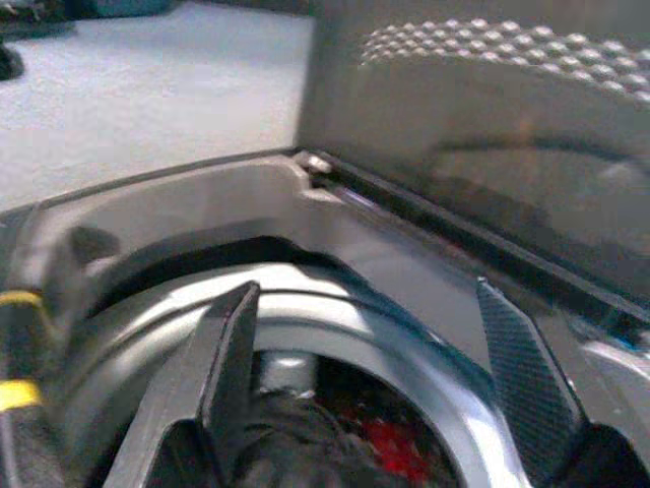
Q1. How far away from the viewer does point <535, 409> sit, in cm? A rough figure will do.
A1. 8 centimetres

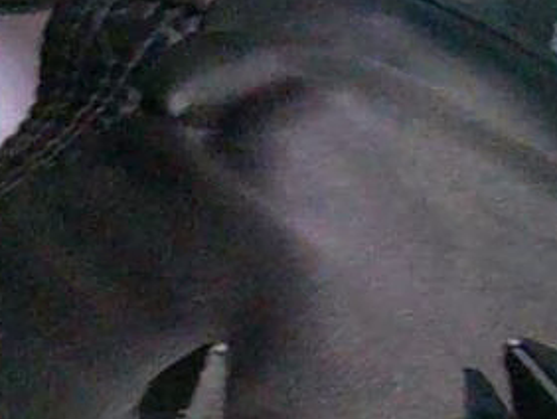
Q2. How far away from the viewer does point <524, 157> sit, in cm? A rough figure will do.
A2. 17 centimetres

